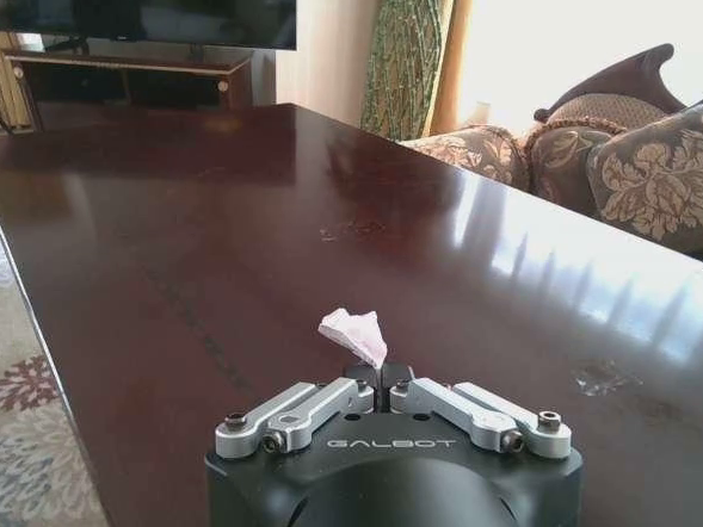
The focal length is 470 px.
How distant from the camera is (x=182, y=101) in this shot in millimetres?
2171

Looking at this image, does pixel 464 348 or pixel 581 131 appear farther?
pixel 581 131

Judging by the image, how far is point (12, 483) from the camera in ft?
3.393

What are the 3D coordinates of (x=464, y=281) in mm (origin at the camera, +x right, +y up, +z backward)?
(83, -14, -343)

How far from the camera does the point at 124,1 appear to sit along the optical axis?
1.992 meters

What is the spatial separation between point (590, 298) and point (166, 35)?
89.98 inches

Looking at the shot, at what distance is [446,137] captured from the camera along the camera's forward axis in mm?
1434

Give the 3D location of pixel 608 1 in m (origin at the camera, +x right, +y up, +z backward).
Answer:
(1.075, 1.098, -1.940)

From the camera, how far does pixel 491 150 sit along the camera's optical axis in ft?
4.625

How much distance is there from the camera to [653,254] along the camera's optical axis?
15.60 inches

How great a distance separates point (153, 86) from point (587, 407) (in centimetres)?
233.1

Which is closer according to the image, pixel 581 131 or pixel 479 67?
pixel 581 131

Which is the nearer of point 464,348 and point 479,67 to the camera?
point 464,348

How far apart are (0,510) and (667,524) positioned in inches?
49.27

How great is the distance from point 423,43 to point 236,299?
1877 mm

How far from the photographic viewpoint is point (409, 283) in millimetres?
337

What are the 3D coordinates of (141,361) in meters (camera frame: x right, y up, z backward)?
(-0.113, -0.053, -0.250)

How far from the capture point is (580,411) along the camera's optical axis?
0.239m

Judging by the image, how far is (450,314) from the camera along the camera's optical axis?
0.308 meters

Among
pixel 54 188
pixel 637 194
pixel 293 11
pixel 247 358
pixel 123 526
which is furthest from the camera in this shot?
pixel 293 11

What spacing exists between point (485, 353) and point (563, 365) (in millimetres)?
45

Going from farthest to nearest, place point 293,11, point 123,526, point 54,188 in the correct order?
point 293,11 > point 54,188 > point 123,526

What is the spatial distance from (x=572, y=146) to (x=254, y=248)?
4.135ft
